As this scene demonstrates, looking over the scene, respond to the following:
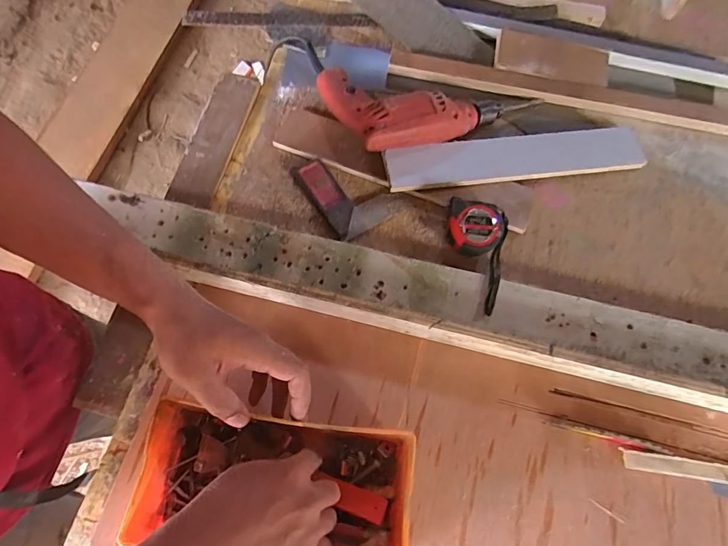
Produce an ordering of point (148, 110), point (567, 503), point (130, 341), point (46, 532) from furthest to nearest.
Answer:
point (148, 110) > point (46, 532) > point (130, 341) > point (567, 503)

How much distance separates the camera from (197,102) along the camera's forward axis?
5.592 feet

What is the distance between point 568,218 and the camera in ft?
1.948

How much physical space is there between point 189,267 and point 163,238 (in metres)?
0.086

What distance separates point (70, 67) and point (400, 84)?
1644mm

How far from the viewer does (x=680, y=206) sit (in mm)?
605

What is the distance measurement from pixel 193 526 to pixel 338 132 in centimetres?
49.4

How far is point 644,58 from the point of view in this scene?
26.80 inches

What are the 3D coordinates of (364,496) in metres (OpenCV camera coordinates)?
(-0.001, 0.215, 0.402)

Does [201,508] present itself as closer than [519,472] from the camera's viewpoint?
Yes

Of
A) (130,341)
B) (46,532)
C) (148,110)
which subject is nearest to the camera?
(130,341)

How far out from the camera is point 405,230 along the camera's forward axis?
1.856 ft

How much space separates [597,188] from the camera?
0.614 m

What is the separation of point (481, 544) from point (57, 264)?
468 millimetres

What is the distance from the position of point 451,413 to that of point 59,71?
1987mm

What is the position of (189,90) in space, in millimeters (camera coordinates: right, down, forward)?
(-705, -730, 1730)

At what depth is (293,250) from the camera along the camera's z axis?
525 millimetres

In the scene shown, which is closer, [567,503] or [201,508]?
[201,508]

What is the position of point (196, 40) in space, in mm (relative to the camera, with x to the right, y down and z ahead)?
(-723, -995, 1855)

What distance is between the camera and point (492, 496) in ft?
1.425

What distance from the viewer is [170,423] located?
406 mm

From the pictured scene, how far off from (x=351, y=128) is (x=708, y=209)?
1.611ft

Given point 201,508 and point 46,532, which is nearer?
point 201,508
